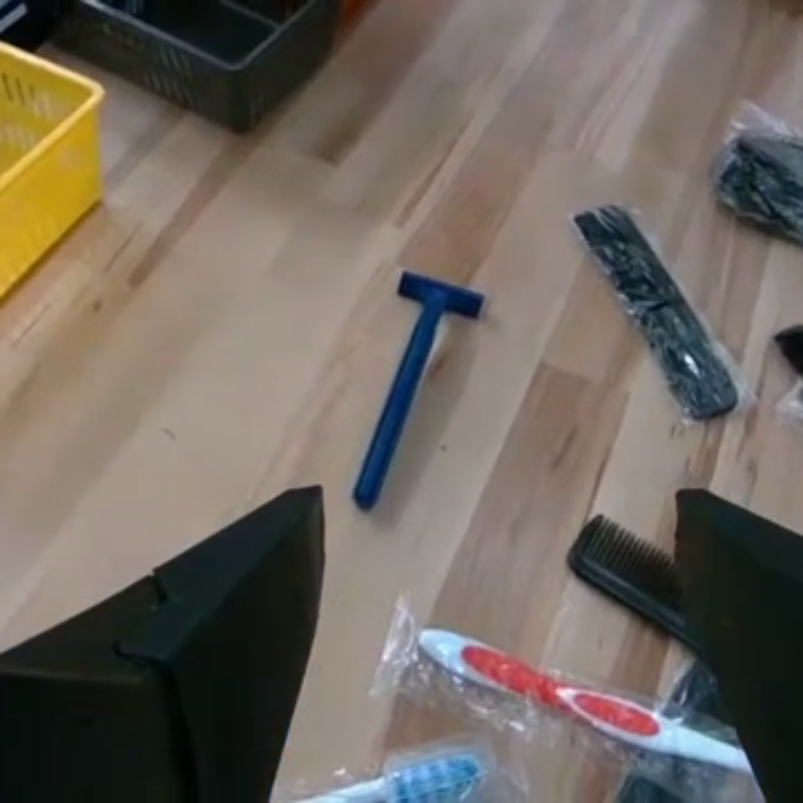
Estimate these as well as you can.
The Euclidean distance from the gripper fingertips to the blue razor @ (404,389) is 0.20 meters.
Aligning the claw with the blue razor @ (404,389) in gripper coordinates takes 0.02 meters to the left and 0.04 meters down.
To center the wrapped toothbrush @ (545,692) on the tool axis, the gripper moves 0.03 meters to the right and 0.13 meters down.
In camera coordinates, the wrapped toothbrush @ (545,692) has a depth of 0.26 meters.
